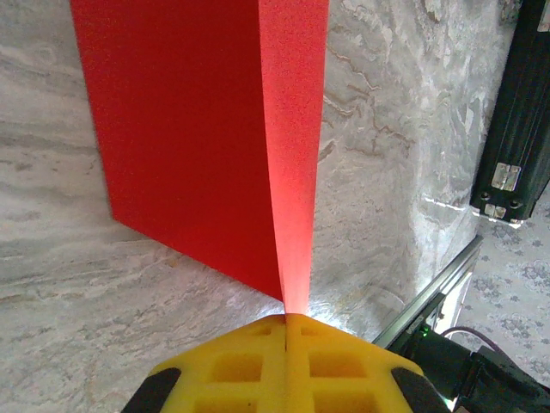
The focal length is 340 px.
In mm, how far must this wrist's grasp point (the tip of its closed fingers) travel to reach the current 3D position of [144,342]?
59

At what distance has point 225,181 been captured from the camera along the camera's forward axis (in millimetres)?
75

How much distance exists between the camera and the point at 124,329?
0.369 feet

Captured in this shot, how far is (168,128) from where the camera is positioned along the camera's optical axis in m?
0.08

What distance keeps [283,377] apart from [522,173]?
433 millimetres

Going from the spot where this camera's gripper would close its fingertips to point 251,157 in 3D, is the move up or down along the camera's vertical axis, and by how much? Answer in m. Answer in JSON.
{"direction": "up", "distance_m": 0.045}

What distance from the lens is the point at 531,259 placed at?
1.876 ft

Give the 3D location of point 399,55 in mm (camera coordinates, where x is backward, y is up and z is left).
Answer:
(-188, 85, -67)

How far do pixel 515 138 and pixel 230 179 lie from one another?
1.365 ft

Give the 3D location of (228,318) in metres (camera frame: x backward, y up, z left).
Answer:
(-0.152, -0.050, 0.023)

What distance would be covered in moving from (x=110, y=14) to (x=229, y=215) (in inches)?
1.96

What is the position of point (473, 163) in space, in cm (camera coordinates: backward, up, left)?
(-39.2, 5.0, -22.8)

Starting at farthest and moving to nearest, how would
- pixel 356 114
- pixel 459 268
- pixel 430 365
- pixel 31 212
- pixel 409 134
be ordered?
1. pixel 459 268
2. pixel 430 365
3. pixel 409 134
4. pixel 356 114
5. pixel 31 212

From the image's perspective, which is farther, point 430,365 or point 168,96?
point 430,365

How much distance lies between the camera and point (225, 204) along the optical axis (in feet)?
0.25

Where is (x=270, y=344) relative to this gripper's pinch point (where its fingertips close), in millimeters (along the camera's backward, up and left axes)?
(20, 5, 3)

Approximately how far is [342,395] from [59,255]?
80 millimetres

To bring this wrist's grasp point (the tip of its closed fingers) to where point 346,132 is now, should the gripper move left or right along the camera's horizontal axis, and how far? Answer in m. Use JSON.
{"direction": "right", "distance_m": 0.033}

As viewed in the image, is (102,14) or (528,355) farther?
(528,355)

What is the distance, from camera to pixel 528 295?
1.939 feet

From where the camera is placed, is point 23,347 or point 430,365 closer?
point 23,347

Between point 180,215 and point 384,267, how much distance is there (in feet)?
0.76

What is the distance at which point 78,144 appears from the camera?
85mm

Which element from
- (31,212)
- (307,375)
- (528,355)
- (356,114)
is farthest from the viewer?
(528,355)

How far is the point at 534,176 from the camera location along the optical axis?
379mm

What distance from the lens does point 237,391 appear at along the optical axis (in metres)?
0.06

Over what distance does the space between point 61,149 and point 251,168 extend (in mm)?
50
